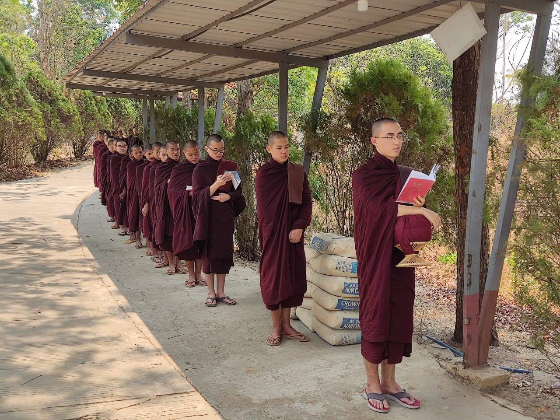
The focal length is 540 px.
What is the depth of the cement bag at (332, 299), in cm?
458.6
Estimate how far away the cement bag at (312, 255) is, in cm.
514.6
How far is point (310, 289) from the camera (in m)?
5.086
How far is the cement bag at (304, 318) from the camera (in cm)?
519.1
